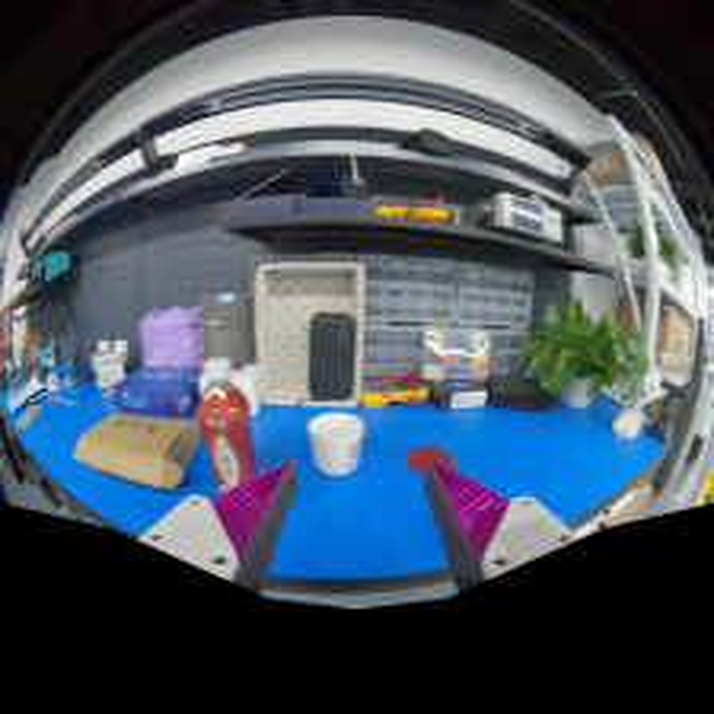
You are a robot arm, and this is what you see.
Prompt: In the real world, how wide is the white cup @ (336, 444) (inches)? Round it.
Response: 3 in

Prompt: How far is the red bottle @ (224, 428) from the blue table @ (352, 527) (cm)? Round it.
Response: 21 cm

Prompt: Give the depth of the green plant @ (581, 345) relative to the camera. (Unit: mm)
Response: 574 mm

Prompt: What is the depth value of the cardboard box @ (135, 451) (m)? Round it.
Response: 0.32 m

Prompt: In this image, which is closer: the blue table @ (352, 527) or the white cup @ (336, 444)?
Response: the blue table

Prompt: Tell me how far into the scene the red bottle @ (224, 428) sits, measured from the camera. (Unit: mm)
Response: 276 mm

